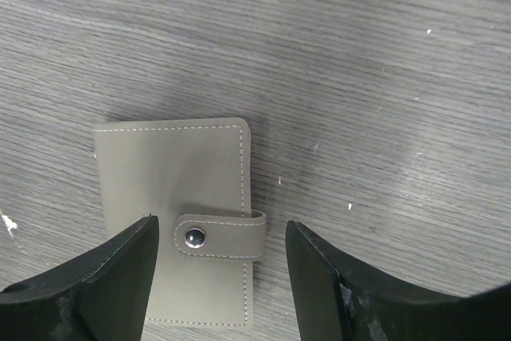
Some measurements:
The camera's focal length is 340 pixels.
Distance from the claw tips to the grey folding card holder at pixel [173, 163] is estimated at 4 cm.
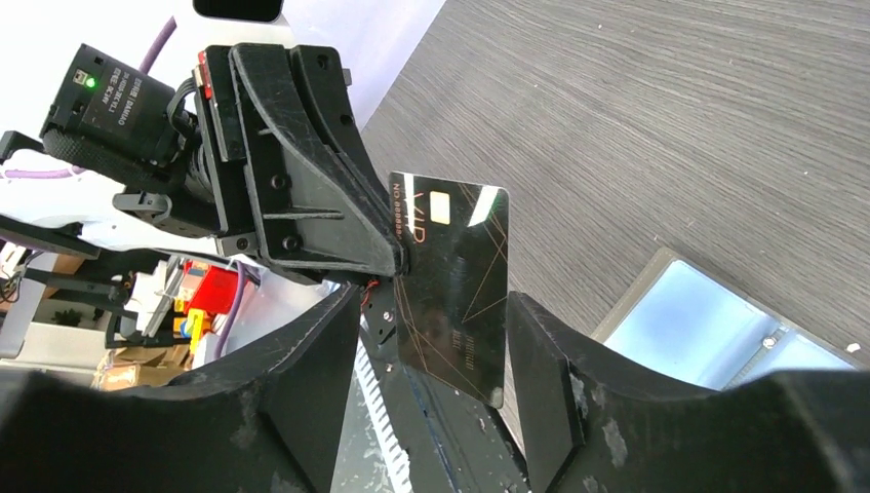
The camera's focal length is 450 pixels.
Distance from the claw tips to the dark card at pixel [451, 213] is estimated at 3 cm.
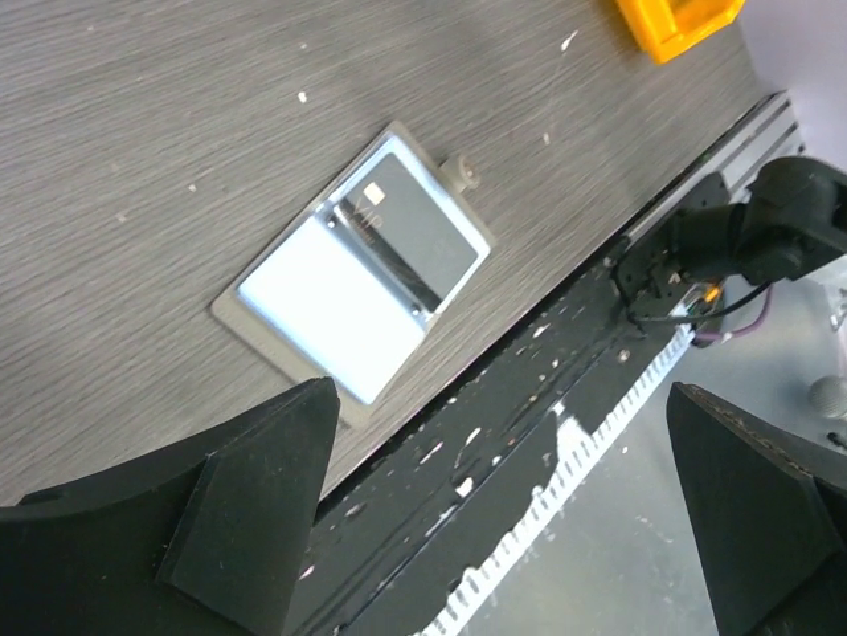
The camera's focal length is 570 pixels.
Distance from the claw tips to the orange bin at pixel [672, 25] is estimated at 44 cm.
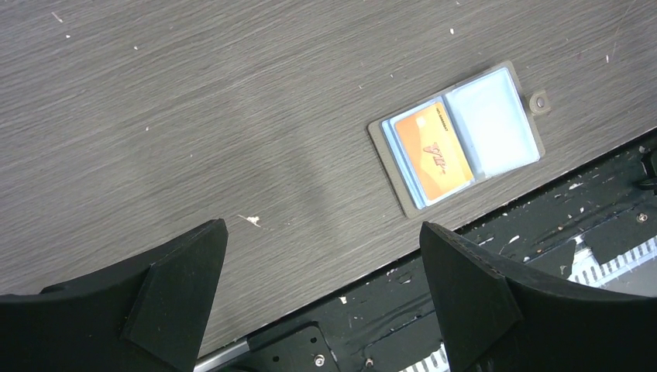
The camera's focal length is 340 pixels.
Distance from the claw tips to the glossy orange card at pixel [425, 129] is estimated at 22 cm.
